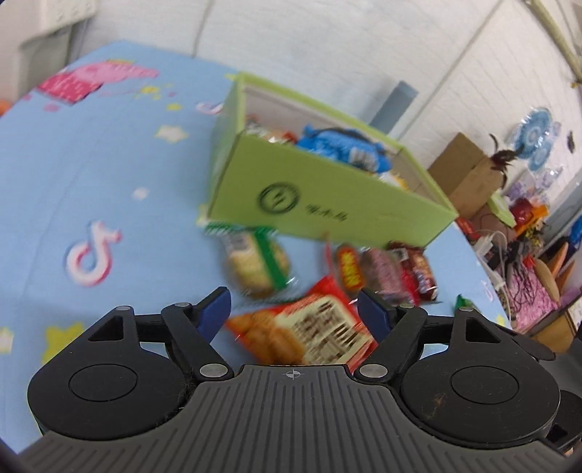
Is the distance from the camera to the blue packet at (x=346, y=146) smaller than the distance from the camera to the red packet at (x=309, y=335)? No
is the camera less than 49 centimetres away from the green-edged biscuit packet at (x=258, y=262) Yes
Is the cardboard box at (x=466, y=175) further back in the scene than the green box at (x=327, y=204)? Yes
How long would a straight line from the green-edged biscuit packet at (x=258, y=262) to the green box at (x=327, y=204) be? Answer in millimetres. 85 millimetres
